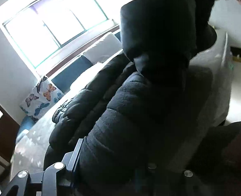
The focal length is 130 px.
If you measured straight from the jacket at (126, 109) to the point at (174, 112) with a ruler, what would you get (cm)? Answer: 16.8 cm
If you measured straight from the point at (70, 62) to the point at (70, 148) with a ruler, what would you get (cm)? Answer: 184.9 cm
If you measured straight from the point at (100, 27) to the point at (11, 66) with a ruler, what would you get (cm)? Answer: 201.8 cm
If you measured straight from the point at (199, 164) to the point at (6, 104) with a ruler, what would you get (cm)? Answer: 228.7 cm
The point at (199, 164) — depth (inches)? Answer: 5.3 in
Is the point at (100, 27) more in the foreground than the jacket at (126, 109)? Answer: no
